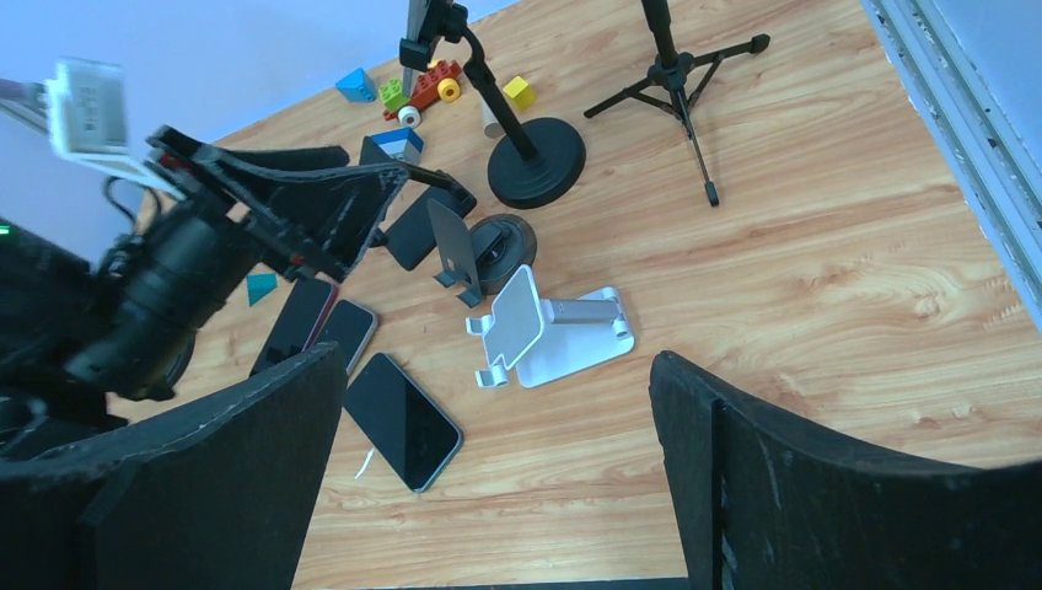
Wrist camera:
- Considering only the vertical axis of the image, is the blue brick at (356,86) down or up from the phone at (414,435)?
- Up
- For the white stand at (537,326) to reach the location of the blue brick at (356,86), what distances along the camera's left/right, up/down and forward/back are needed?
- Left by 24.3 cm, up by 31.9 cm, forward by 35.9 cm
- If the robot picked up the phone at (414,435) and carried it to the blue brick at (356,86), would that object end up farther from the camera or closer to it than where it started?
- Farther
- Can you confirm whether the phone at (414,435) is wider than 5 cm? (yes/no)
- Yes
